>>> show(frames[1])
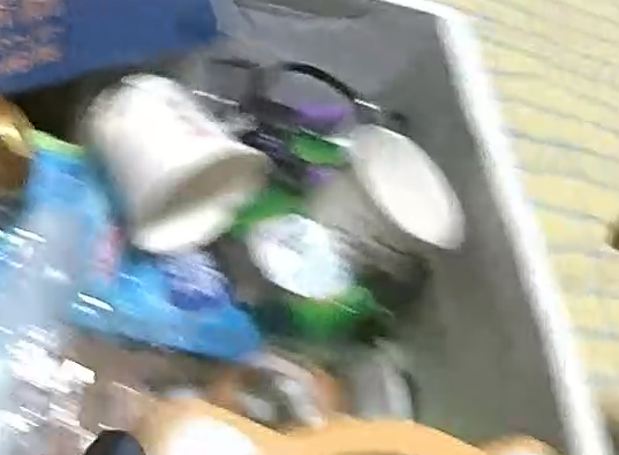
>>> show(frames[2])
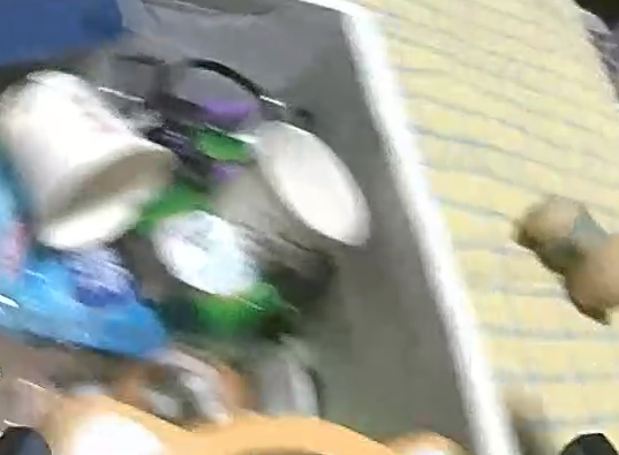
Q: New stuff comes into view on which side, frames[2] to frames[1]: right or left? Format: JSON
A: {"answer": "left"}
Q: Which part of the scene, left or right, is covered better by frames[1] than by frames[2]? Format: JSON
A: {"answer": "left"}
